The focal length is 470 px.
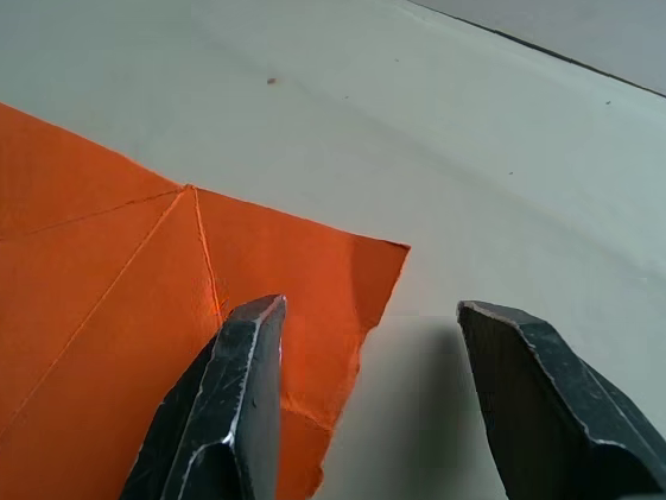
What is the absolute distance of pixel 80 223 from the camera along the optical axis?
0.14m

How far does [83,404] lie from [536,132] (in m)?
0.14

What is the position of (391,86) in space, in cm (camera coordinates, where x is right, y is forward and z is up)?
(1.9, 15.2, 5.4)

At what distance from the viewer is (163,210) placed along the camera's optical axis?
0.14 metres

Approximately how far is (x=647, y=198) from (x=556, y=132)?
0.103ft

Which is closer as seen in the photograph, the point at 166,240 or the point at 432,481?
the point at 432,481

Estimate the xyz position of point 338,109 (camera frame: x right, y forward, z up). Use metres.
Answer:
(0.002, 0.149, 0.045)

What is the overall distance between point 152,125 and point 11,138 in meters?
0.05

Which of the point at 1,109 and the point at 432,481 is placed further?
the point at 1,109

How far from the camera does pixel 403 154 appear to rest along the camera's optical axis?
136 mm

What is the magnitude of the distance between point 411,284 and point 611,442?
6.3 centimetres

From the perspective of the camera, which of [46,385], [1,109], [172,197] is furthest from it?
[1,109]

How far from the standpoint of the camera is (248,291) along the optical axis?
0.371ft

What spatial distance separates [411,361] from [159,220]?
82 millimetres

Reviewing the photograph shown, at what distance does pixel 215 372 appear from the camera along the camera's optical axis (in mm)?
69

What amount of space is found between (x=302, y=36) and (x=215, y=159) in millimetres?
64

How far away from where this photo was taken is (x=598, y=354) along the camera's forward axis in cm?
10.3

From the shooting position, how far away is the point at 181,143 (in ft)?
0.48

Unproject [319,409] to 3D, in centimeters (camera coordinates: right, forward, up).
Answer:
(-0.3, 10.3, -3.6)

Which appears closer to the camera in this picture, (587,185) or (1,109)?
(587,185)

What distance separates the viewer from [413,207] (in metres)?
0.13

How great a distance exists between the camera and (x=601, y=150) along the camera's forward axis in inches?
5.11

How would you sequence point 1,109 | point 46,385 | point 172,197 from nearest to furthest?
point 46,385 → point 172,197 → point 1,109
